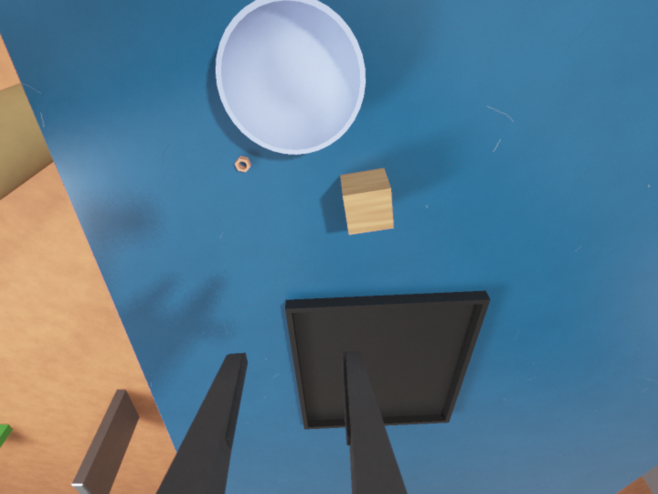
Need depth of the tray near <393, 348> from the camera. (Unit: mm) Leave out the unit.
405
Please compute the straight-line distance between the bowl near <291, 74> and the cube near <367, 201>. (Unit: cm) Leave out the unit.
9.7
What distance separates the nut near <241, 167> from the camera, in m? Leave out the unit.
0.268
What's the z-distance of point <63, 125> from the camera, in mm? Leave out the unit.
249
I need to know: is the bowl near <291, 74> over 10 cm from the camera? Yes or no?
yes
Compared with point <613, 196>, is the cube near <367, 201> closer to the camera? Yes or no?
yes
